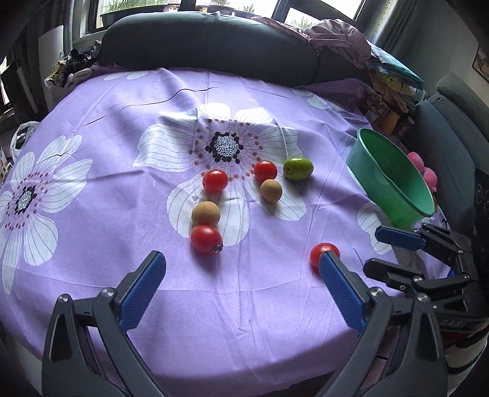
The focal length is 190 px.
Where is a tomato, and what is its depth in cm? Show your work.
Pixel: (206, 240)
Endpoints: (190, 239), (222, 239)
Size in pixels = 222 - 190 = 32 px
True size ~ 2.7 cm
Distance from the camera = focal length * true size / size in pixels = 190 * 2.7 / 32 = 16.0 cm
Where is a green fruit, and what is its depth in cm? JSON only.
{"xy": [298, 168], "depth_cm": 23.4}
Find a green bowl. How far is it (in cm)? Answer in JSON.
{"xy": [406, 204], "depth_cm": 17.9}
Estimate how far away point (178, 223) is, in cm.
16.4
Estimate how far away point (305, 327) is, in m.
0.12
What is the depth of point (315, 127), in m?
0.36
